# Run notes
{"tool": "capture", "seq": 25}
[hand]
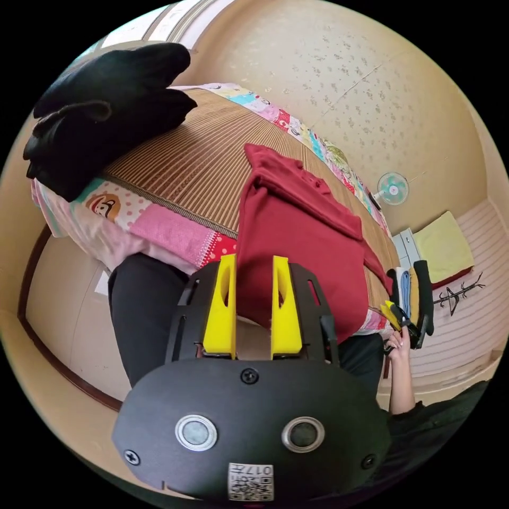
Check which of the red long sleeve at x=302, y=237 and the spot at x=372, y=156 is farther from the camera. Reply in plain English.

It's the spot at x=372, y=156.

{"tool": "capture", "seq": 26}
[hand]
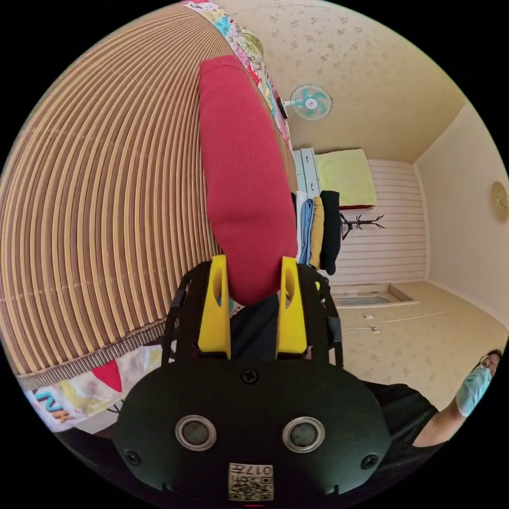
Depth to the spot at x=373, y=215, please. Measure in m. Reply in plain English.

About 2.279 meters from the camera.

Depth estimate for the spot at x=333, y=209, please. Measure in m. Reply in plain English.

It's 0.575 meters away.

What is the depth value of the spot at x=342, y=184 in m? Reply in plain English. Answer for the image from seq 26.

Roughly 2.199 meters.

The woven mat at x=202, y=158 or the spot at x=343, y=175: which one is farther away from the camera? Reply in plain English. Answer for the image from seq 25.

The spot at x=343, y=175, by depth.

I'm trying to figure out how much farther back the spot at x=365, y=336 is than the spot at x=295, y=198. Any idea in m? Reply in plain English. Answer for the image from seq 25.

The spot at x=365, y=336 sits 0.120 meters further back.

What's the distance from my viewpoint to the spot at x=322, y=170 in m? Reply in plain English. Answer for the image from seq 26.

Close to 2.256 meters.

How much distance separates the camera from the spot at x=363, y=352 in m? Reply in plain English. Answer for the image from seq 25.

About 0.442 meters.

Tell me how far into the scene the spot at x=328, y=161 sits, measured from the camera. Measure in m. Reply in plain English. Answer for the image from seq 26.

It's about 2.197 meters away.

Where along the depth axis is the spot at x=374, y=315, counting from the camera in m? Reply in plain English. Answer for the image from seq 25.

0.475 meters or so.

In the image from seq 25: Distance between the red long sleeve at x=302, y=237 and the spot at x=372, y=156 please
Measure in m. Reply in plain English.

About 2.033 meters.

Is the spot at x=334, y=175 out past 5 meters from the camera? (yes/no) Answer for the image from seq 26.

no

